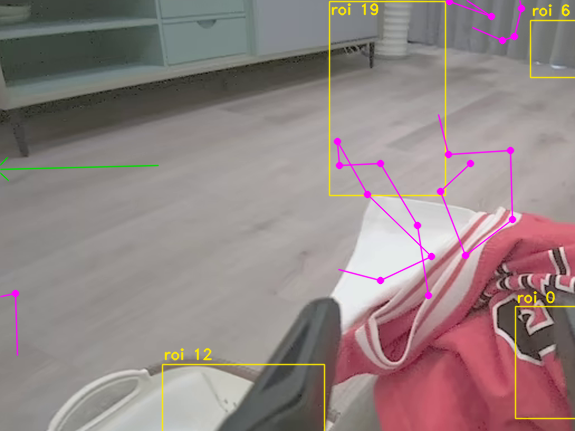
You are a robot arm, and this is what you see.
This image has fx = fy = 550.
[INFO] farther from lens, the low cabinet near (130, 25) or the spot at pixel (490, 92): spot at pixel (490, 92)
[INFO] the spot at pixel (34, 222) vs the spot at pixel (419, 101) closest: spot at pixel (34, 222)
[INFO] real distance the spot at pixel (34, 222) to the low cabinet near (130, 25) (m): 0.9
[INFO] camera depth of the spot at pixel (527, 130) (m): 2.1
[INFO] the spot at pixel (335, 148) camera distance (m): 1.9
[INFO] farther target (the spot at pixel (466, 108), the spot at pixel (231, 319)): spot at pixel (466, 108)
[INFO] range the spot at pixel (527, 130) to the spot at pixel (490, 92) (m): 0.7
